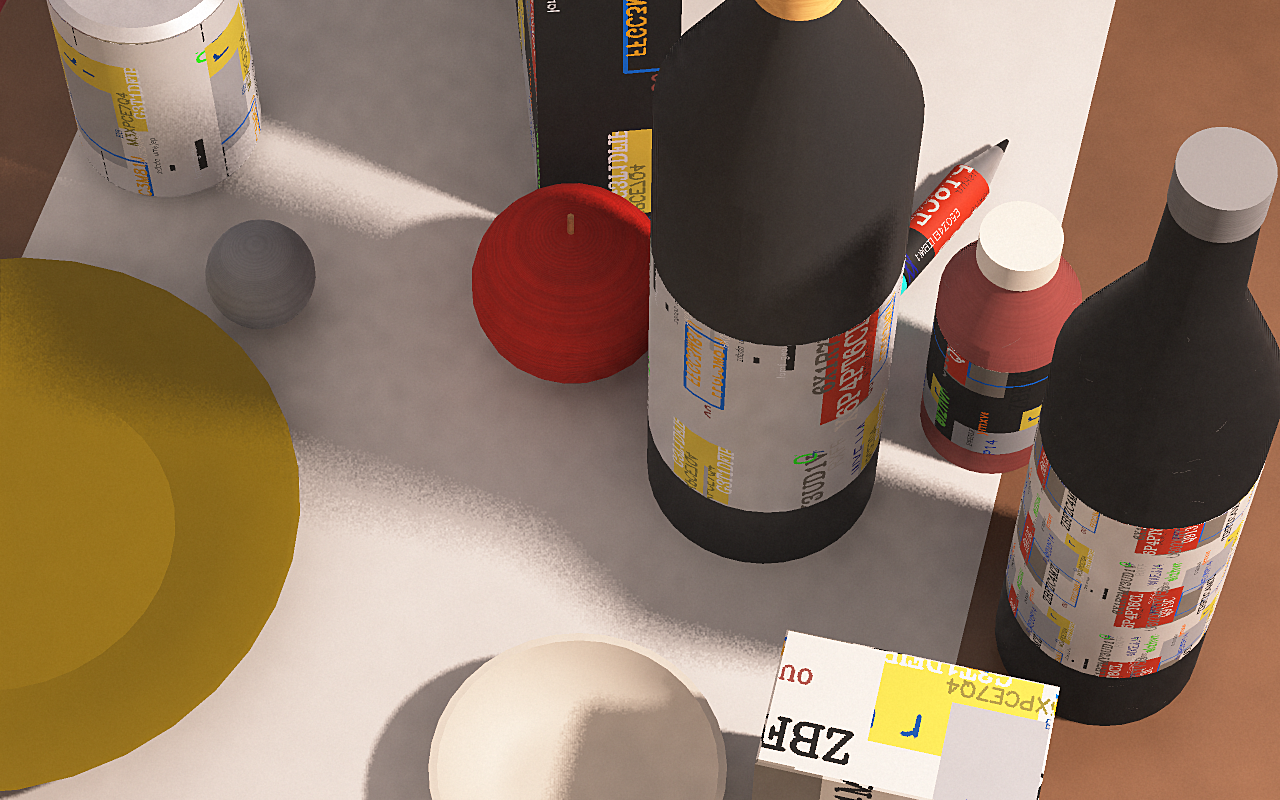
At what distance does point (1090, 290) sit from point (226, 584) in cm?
36.1

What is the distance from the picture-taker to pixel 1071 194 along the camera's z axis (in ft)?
4.30

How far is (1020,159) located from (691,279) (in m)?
0.28

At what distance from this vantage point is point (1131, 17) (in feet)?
4.45

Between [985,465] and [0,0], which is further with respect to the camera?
[0,0]

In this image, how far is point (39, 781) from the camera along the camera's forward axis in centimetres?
115.1

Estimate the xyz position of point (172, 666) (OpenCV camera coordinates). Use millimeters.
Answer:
(-171, 97, 1183)

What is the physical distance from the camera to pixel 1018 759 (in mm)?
1083

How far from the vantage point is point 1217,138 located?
0.95 m

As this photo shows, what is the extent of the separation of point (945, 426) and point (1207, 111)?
0.668ft

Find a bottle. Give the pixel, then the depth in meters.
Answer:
(997, 339), 1.166 meters

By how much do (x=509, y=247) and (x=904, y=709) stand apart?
0.808ft

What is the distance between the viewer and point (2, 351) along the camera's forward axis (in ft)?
4.13

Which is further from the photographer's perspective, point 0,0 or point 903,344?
point 0,0

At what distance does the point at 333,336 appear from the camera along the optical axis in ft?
4.17

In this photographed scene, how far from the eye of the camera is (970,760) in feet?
3.55

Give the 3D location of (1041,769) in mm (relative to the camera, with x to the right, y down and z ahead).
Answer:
(134, 123, 1081)

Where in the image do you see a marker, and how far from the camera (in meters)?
(948, 209), 1.285 meters

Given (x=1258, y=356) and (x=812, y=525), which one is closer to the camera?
(x=1258, y=356)
